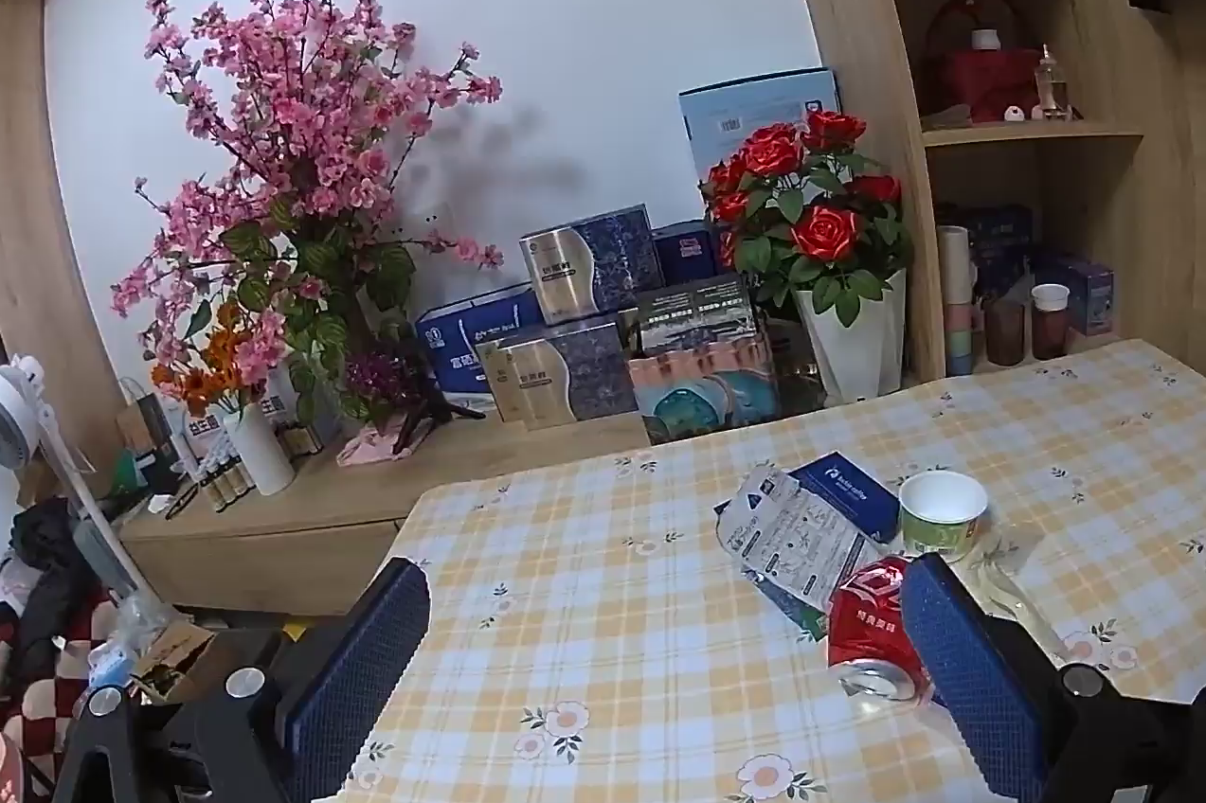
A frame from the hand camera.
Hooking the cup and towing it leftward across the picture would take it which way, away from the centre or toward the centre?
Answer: Toward the centre.
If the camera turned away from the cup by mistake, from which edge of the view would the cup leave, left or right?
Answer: Right.
